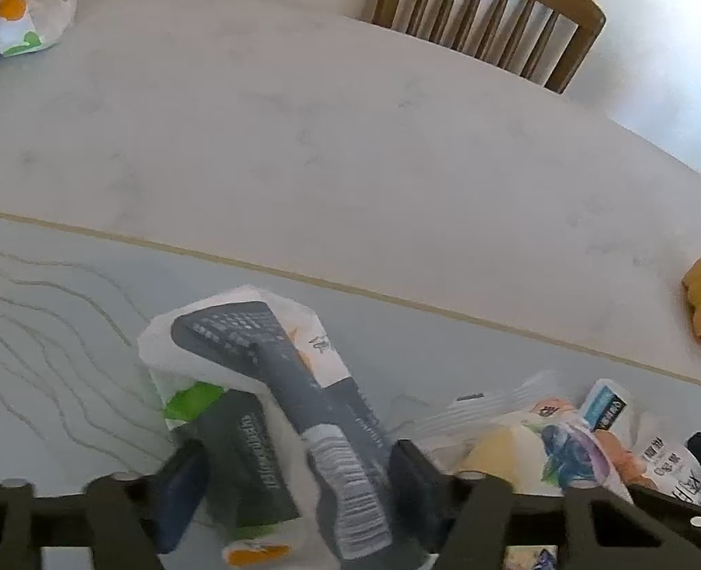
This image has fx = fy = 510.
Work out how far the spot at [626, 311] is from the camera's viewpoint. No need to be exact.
29 cm.
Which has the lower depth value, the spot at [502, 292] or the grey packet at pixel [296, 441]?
The grey packet at pixel [296, 441].
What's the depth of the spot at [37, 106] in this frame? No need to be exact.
26 cm.
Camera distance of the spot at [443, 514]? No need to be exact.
10 cm.
